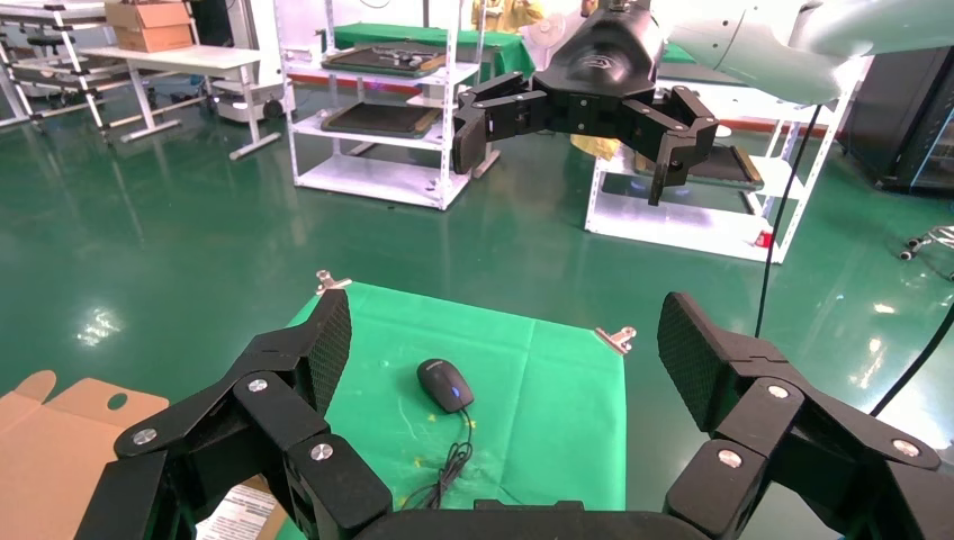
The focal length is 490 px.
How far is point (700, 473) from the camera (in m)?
0.082
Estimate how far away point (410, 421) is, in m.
0.712
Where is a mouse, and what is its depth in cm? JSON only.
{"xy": [439, 376], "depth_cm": 75.0}
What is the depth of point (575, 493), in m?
0.634
